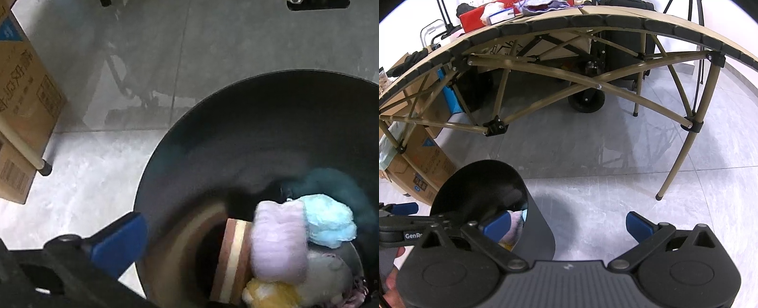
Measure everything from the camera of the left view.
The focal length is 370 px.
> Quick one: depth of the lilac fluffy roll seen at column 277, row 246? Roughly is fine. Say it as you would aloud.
Three hundred seventy millimetres.
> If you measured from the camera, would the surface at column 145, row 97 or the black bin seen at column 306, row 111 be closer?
The black bin seen at column 306, row 111.
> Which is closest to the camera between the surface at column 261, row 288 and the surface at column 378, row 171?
The surface at column 378, row 171.
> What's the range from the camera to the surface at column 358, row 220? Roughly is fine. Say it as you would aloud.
Three hundred eighty-five millimetres.
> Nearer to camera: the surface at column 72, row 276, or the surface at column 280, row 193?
The surface at column 72, row 276.
